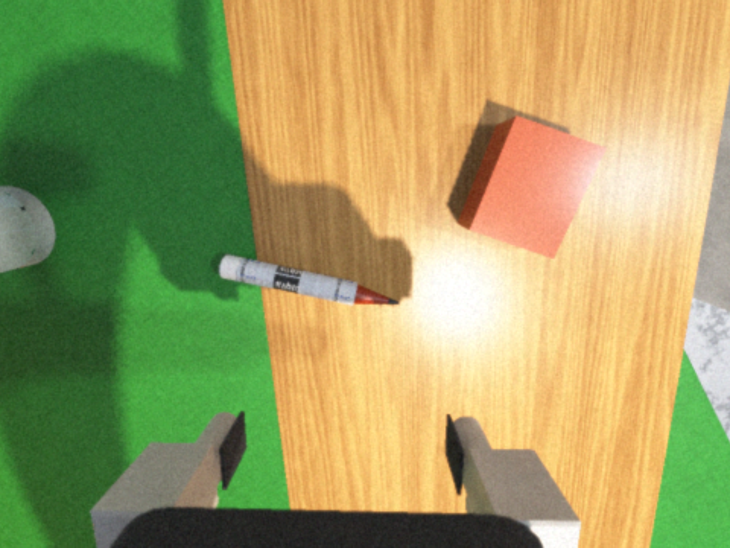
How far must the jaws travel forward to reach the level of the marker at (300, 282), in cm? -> Close to 8.8 cm.
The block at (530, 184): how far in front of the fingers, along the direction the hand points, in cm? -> About 6.5 cm along the axis.
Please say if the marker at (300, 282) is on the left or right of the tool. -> Should be left.
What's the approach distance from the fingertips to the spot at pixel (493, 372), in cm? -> Around 10.5 cm to go.
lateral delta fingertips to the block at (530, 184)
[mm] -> 100 mm to the right, more or less.
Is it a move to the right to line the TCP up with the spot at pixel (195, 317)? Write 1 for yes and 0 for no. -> 0
